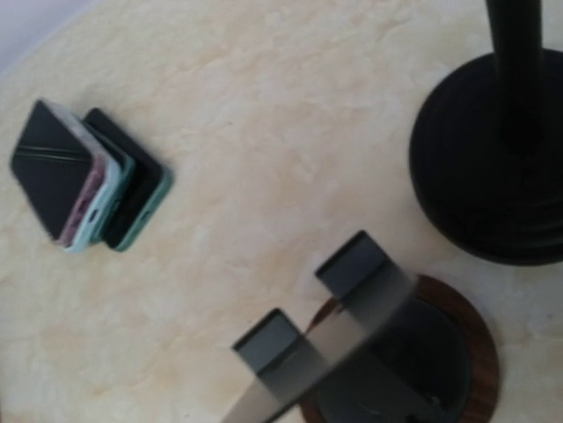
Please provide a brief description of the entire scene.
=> The photograph looks down on a pale, marbled beige surface with a stack of what appear to be phones on the left. On the right are a round black base with an upright post and a dark disc with a brown rim. Part of a gripper extends into view from the bottom, and the image is somewhat blurry.
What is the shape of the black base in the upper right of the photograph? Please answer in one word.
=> Round
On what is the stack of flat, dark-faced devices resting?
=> On the beige marbled surface
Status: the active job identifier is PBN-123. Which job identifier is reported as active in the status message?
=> The active job identifier is PBN-123.
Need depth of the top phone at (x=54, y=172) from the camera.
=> 321 millimetres
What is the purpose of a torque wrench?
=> A torque wrench is used to tighten a fastener to a specified torque.
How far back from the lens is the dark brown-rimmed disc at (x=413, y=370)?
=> 185 millimetres
